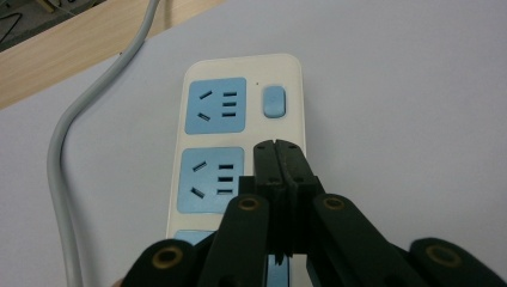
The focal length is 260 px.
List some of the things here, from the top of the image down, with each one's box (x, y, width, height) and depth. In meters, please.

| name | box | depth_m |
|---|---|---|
| grey cable | [47, 0, 112, 287] | 0.172 |
| white power strip | [167, 54, 144, 233] | 0.144 |

